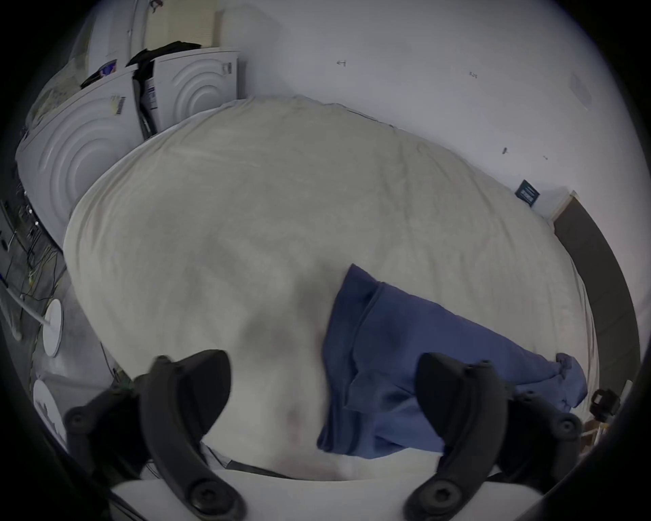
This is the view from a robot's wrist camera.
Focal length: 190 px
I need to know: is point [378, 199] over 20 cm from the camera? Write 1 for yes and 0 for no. 1
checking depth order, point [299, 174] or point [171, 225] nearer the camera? Point [171, 225].
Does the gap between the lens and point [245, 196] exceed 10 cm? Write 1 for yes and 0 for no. 1
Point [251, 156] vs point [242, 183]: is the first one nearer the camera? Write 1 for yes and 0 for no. 0
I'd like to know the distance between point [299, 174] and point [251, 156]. Best guess: 11.5 cm.
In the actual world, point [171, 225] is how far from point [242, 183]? Looks like 12.8 cm.
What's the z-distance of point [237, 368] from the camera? Roughly 14.0 cm.
